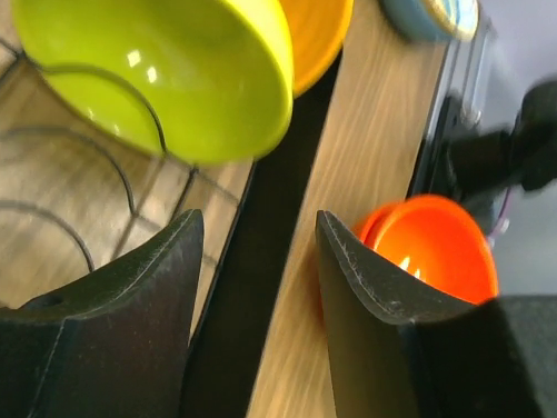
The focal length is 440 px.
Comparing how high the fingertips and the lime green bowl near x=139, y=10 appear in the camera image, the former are lower.
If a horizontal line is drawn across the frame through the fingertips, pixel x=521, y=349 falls below it.
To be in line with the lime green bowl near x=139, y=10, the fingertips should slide 2.1 in left.
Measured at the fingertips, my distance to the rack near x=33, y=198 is 4.2 in.
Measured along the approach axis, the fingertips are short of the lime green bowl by 3.7 in.
